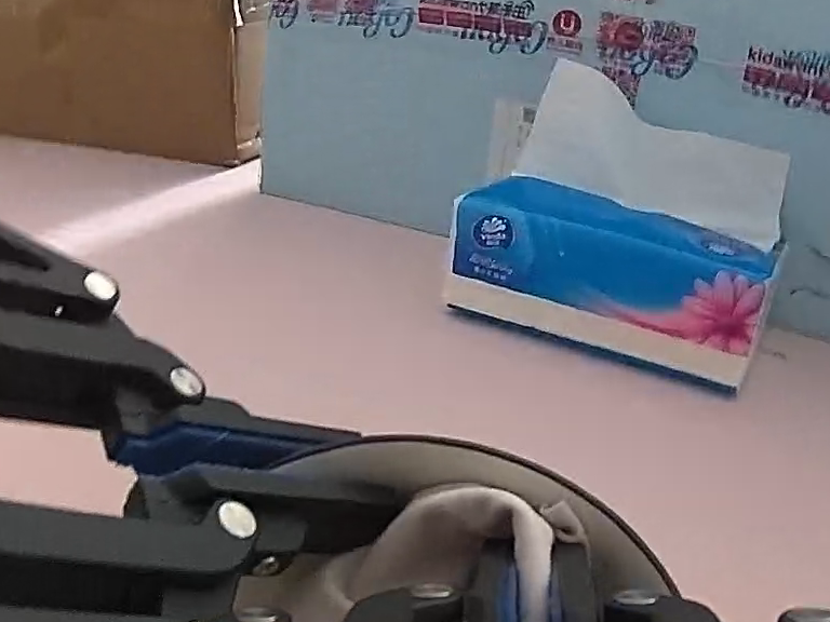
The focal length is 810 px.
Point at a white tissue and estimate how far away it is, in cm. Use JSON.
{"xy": [589, 144], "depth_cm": 41.7}
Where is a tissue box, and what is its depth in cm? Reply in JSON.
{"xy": [559, 261], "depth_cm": 38.2}
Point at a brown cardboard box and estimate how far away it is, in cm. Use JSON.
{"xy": [138, 56], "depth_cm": 58.8}
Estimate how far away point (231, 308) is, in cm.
39.6
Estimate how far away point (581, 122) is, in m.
0.417
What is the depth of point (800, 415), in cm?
37.4
